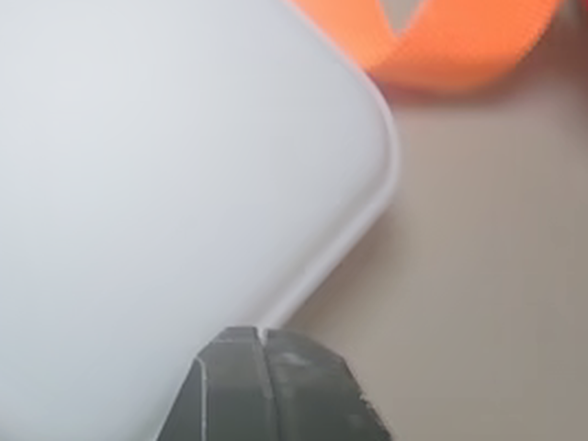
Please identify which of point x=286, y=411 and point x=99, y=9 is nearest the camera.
Point x=286, y=411
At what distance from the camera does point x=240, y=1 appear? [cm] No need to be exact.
16 cm
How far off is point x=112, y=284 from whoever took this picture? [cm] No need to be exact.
13 cm
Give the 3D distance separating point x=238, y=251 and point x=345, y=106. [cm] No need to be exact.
4 cm
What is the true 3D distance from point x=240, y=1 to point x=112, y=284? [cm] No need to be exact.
6 cm
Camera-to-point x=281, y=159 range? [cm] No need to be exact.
15 cm
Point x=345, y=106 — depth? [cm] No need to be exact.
16 cm
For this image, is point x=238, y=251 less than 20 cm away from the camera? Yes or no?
Yes
